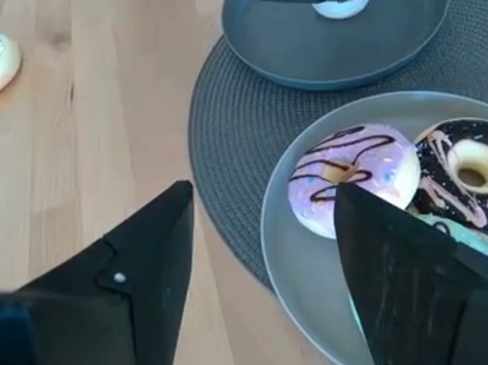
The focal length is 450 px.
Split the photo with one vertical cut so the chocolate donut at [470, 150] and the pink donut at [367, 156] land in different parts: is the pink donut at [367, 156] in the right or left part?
Left
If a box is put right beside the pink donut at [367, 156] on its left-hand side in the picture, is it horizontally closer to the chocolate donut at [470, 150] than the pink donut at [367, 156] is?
No
